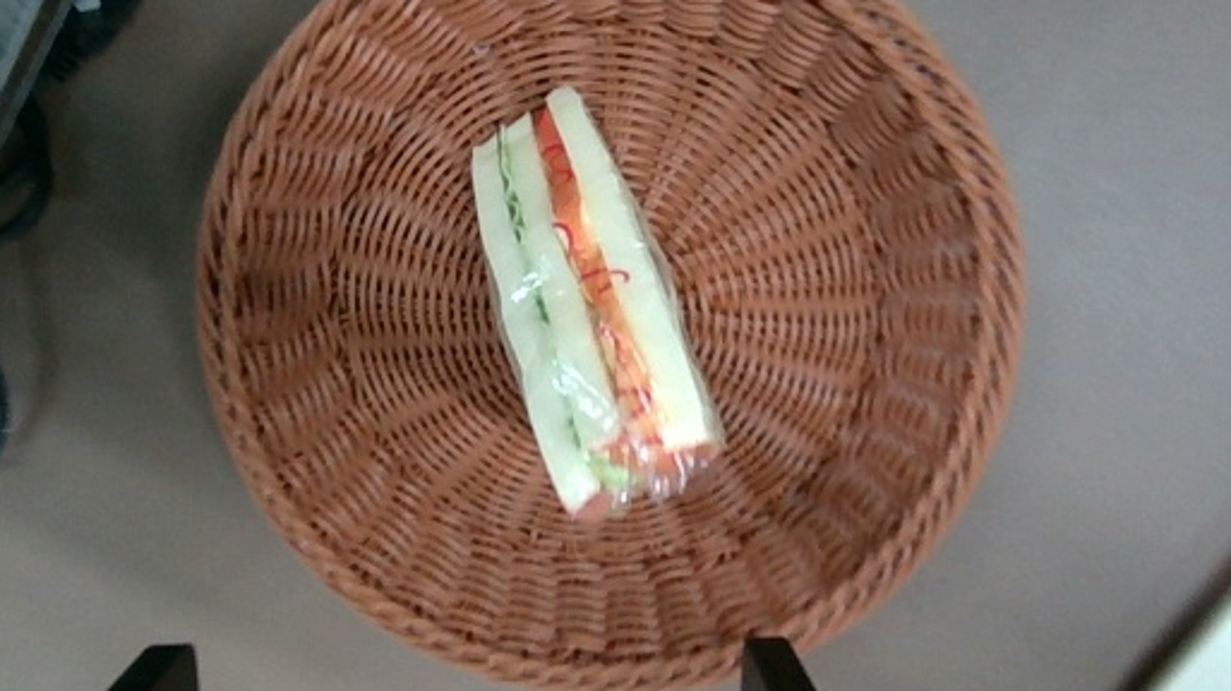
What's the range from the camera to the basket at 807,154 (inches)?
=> 14 in.
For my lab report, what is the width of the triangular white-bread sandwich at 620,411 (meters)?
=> 0.05 m.
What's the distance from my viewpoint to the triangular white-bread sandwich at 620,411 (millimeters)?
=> 266 mm.
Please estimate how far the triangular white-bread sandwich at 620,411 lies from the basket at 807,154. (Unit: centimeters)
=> 15 cm.
